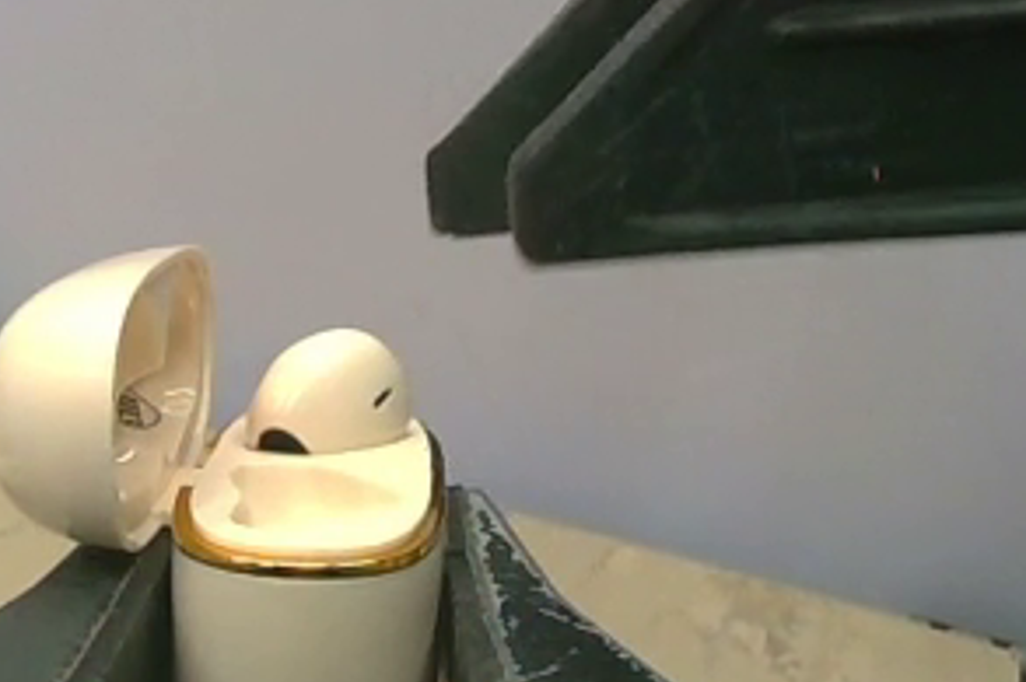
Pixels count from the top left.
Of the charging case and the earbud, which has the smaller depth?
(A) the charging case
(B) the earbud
A
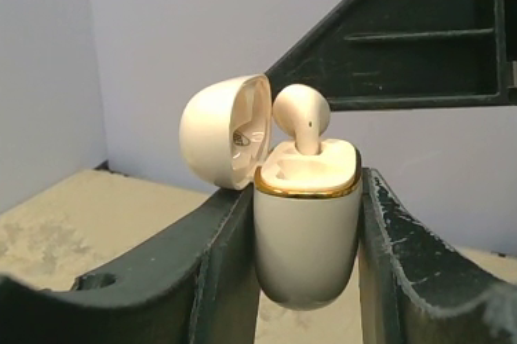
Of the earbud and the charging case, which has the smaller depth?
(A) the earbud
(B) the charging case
B
